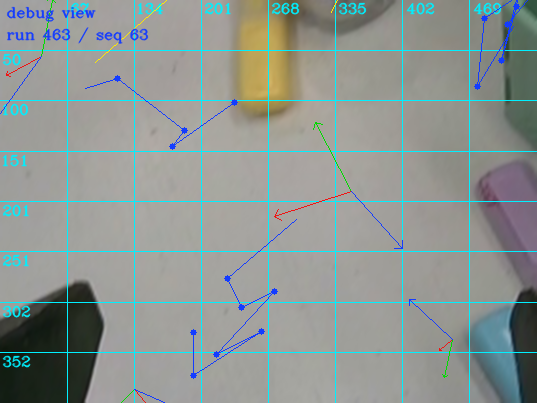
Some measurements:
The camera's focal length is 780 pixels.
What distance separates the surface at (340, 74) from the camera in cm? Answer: 35.4 centimetres
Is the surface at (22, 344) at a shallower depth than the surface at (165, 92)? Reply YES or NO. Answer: YES
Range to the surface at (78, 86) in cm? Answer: 39.5 centimetres
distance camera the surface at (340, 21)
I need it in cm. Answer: 35.1 centimetres
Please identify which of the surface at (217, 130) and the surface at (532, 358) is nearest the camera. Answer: the surface at (532, 358)
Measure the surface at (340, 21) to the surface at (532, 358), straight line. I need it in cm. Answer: 24.2 centimetres
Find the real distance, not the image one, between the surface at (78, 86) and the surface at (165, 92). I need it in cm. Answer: 4.8 centimetres
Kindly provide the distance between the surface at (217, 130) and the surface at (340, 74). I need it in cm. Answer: 6.2 centimetres
